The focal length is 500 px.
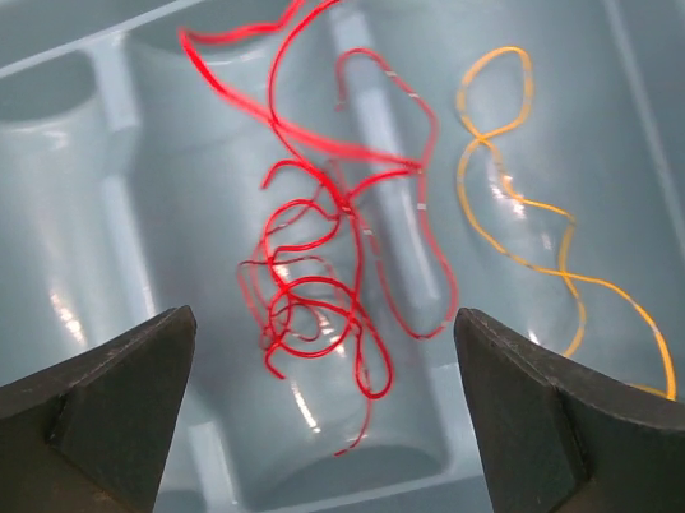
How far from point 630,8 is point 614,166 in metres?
0.07

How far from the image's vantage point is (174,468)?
0.27m

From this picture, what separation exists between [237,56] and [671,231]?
236 millimetres

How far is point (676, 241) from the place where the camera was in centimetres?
21.5

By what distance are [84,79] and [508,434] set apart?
0.908 feet

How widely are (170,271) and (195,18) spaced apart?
12.8 centimetres

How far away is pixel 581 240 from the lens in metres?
0.25

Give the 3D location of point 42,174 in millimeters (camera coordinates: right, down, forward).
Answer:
(-179, -49, 296)

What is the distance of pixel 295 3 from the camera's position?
252mm

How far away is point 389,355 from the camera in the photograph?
26.5 centimetres

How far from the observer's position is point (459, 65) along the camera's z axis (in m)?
0.27

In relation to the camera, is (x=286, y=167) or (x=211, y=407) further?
(x=286, y=167)

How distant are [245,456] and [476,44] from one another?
0.807 feet

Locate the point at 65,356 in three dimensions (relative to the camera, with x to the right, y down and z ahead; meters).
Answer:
(-0.162, 0.058, 0.289)

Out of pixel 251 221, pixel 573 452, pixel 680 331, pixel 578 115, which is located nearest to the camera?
pixel 573 452

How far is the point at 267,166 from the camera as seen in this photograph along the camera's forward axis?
0.930 ft

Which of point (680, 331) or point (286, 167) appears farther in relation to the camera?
point (286, 167)

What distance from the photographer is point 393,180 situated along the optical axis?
0.21 metres

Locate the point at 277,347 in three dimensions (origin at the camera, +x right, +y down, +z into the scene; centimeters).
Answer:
(-3.6, 5.0, 27.5)

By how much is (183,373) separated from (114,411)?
4.2 cm

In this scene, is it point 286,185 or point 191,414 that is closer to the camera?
point 191,414

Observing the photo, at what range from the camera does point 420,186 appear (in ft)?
0.69

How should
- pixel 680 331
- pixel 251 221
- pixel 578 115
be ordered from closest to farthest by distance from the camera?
pixel 680 331
pixel 578 115
pixel 251 221
